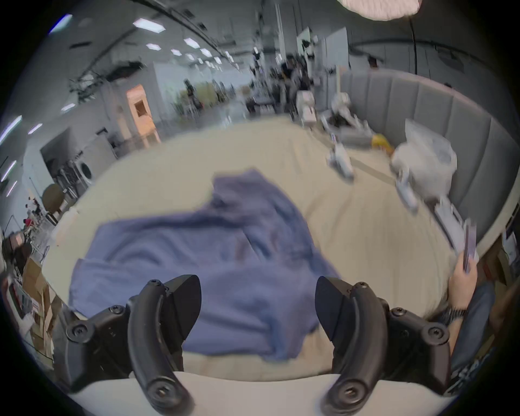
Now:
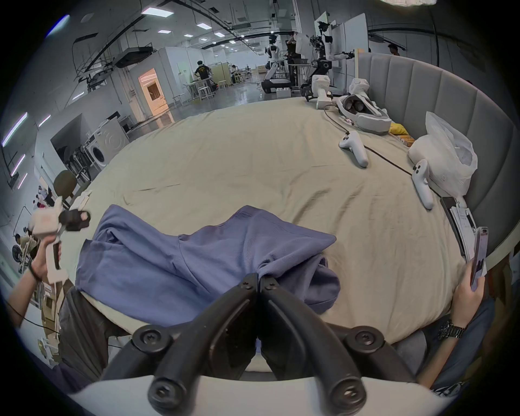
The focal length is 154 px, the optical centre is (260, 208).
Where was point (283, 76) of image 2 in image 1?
[266, 95]
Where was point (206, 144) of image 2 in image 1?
[197, 162]
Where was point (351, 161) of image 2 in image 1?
[338, 173]
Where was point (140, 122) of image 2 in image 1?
[126, 140]
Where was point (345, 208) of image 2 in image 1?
[337, 218]
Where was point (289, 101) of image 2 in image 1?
[274, 119]
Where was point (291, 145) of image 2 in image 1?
[281, 162]
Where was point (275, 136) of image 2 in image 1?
[264, 154]
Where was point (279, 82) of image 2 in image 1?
[262, 101]
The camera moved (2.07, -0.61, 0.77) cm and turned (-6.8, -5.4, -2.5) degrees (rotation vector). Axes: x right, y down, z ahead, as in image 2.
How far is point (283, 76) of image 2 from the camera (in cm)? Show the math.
In image 1: (266, 95)
Lens distortion: too large to triangulate
Depth ≈ 285.9 cm
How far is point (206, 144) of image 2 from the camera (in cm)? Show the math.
In image 1: (197, 162)
Lens distortion: too large to triangulate
Depth ≈ 50.0 cm
